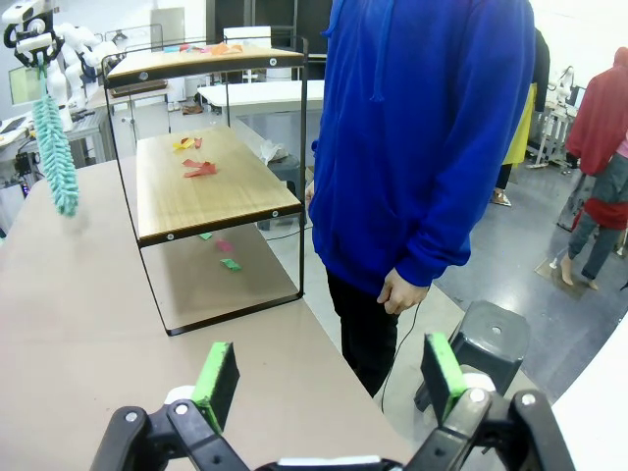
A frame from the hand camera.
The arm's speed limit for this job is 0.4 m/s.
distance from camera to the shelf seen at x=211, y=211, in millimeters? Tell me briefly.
About 416 millimeters from the camera.
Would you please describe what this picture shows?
A robot gripper faces a table holding a wood-and-metal rack scattered with colourful scraps, with someone in blue standing beside it and another robotic gripper holding a fluffy teal object at the left.
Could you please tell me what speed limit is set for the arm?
0.4 m/s
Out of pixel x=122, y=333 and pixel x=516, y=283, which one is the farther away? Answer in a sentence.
Pixel x=516, y=283 is further.
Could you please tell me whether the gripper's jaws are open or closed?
Open
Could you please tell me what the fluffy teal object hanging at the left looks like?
It looks like a fluffy duster.
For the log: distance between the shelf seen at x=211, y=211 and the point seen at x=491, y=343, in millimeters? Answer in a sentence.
It comes to 994 millimeters.
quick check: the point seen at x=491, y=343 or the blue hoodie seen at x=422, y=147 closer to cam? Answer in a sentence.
The blue hoodie is closer.
